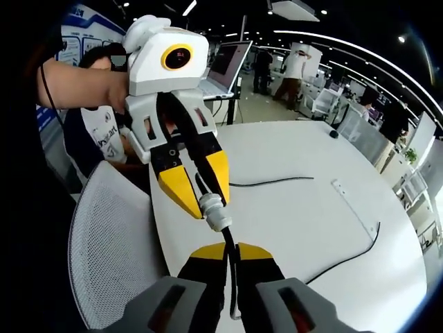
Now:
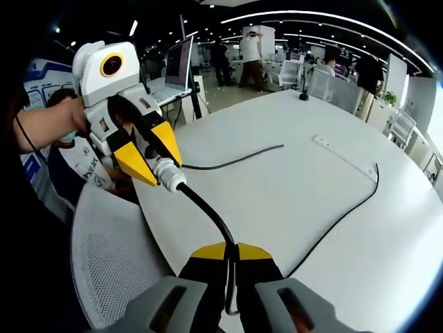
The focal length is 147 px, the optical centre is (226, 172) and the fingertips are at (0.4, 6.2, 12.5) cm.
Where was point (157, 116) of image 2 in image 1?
[214, 140]
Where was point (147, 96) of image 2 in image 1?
[205, 109]
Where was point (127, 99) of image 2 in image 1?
[182, 103]
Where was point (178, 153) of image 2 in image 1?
[227, 190]
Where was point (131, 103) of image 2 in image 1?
[185, 111]
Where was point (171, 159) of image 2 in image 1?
[219, 195]
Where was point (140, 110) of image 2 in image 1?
[196, 125]
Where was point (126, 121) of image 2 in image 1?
[169, 121]
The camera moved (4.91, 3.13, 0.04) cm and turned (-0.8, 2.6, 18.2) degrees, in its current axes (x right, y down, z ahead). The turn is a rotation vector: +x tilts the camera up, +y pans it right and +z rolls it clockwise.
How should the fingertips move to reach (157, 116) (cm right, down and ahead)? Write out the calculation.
Same point in image 1: (214, 140)
Lens distortion: too large to triangulate
Depth by eye ≈ 13.8 cm
Right of the camera ≈ -7.5 cm
Down from the camera ≈ -6.1 cm
Offset = (right, down, depth) − fingertips = (-7.5, -6.1, 13.8) − (0.4, 6.2, 12.5) = (-7.9, -12.3, 1.3) cm
Between the fingers? no
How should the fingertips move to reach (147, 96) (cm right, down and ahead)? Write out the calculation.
Same point in image 1: (205, 109)
Lens distortion: too large to triangulate
Depth by eye ≈ 14.5 cm
Right of the camera ≈ -9.8 cm
Down from the camera ≈ -9.3 cm
Offset = (right, down, depth) − fingertips = (-9.8, -9.3, 14.5) − (0.4, 6.2, 12.5) = (-10.2, -15.5, 2.0) cm
Between the fingers? no
